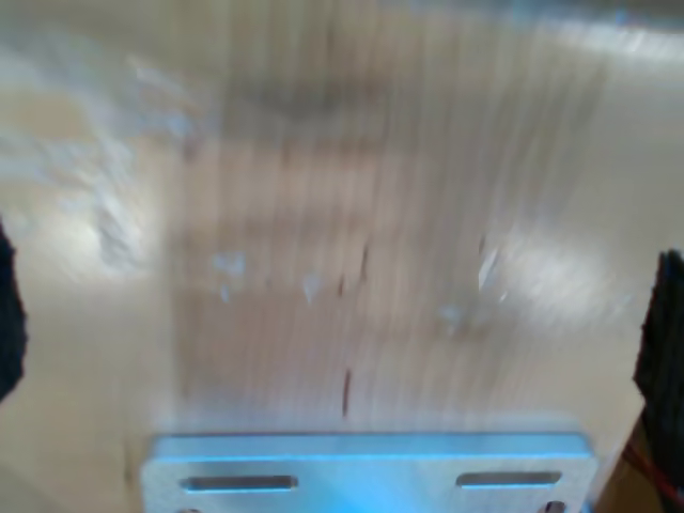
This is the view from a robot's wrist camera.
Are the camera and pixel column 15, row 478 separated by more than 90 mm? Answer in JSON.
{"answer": true}
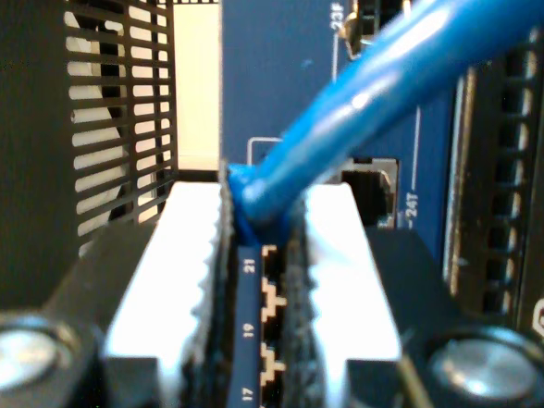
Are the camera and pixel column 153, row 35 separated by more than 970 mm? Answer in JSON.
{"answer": false}
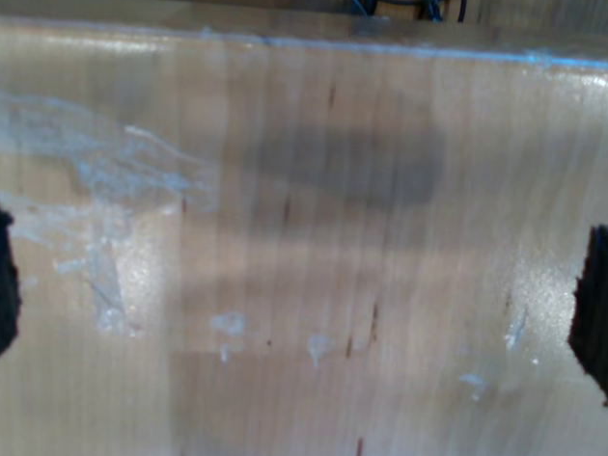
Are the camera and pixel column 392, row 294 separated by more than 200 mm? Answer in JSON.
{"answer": false}
